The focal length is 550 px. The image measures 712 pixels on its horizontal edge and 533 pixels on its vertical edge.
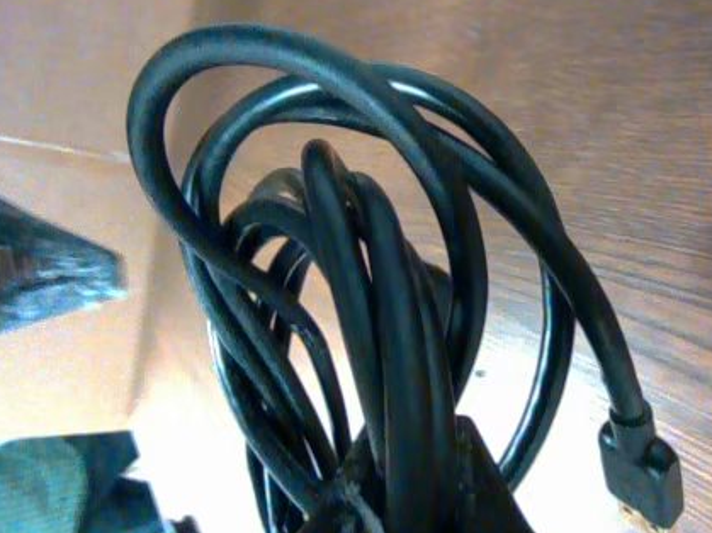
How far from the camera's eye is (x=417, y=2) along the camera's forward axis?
311 mm

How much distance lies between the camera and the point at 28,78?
2.453ft

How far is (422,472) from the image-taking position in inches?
2.78

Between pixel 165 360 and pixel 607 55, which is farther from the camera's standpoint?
pixel 165 360

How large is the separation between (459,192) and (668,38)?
0.138 m

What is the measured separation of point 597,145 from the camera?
7.73 inches

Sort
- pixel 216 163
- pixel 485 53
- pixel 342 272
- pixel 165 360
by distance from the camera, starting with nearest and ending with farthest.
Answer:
pixel 342 272 → pixel 216 163 → pixel 485 53 → pixel 165 360

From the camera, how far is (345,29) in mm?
386

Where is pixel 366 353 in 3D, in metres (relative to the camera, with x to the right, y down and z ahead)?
(0.002, 0.013, 0.082)

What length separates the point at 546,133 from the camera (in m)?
0.219

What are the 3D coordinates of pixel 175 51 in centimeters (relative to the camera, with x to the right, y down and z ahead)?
(-3.2, -3.9, 10.2)

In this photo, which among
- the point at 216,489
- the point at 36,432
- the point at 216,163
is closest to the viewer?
the point at 216,163

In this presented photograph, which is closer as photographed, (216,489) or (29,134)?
(216,489)

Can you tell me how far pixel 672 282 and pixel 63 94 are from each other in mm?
804

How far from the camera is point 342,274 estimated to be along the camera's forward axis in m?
0.086

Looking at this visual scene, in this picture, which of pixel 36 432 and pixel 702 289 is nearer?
pixel 702 289

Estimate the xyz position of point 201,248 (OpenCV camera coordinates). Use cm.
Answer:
(-3.4, -0.4, 12.7)

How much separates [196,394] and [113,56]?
1.584 ft

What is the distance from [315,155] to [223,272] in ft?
0.154

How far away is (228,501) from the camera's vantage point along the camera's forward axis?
0.492 m

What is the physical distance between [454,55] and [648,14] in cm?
11.0

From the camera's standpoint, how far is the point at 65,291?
20.6 cm
